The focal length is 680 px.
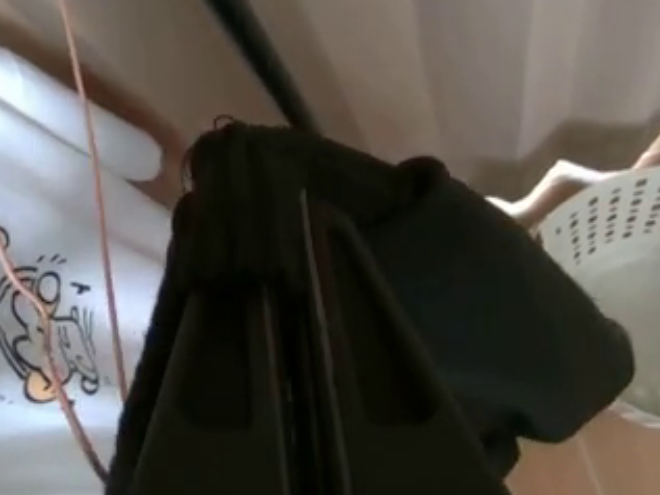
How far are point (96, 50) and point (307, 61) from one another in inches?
9.79

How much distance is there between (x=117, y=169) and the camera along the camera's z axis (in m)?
0.769

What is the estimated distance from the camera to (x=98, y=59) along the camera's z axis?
0.675m

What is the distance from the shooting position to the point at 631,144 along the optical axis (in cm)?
133.8

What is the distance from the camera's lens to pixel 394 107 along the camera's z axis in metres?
0.996

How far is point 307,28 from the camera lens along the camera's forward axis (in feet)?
2.412

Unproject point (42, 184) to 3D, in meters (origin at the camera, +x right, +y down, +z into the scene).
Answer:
(-0.292, -0.064, 0.664)

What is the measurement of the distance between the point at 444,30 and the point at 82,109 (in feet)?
1.553

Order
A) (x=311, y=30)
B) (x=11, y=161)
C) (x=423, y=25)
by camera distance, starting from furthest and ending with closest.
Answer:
(x=423, y=25), (x=311, y=30), (x=11, y=161)

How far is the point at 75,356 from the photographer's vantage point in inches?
29.82

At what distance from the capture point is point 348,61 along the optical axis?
0.827 m

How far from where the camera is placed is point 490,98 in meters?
1.049

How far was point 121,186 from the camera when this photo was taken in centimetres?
79.5

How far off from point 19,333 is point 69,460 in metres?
0.192

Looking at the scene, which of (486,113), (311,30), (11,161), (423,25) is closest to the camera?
(11,161)

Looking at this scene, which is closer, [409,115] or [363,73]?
[363,73]

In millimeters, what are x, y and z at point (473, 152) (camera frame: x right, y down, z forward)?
(243, -163, 1233)

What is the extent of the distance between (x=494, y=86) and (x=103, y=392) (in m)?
0.679

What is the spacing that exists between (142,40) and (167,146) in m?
0.178

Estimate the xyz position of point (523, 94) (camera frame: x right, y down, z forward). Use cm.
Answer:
(26.9, -21.6, 101.9)

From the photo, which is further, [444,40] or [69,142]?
[444,40]

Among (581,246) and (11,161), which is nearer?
(11,161)

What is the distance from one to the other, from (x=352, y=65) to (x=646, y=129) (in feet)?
2.268
